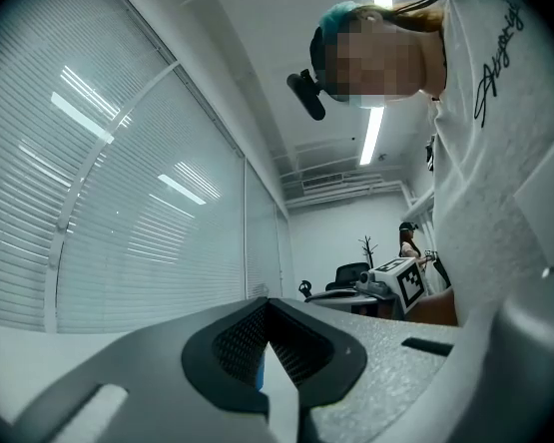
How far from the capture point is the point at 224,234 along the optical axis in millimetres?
1017

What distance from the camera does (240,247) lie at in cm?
119.4

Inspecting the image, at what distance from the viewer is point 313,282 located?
10.475 feet

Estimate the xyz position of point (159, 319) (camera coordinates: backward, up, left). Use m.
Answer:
(-0.431, -0.391, 0.462)

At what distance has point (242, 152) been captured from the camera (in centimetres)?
153.9

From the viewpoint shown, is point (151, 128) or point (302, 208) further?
point (302, 208)

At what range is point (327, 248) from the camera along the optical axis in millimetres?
3398

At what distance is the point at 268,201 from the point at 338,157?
2.128 metres

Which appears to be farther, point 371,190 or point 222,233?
point 371,190

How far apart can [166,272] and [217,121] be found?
1.270 m

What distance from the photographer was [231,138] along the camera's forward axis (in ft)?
4.382

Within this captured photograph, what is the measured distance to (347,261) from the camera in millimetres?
3165

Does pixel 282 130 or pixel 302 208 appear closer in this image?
pixel 282 130

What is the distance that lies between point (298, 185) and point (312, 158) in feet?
2.882

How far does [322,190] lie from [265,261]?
98.27 inches

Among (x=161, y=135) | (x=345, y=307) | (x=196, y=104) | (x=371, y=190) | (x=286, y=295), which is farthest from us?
(x=371, y=190)

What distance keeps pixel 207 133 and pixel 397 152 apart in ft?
12.909

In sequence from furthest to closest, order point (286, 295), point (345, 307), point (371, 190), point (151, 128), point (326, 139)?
point (371, 190)
point (326, 139)
point (286, 295)
point (151, 128)
point (345, 307)

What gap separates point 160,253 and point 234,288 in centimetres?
60.5

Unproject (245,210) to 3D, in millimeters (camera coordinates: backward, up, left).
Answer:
(-1384, 109, 300)

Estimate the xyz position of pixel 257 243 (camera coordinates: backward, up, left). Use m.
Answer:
(-1.551, -0.236, 0.209)

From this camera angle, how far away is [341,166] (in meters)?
3.398

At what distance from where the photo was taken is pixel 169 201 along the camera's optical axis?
616 millimetres
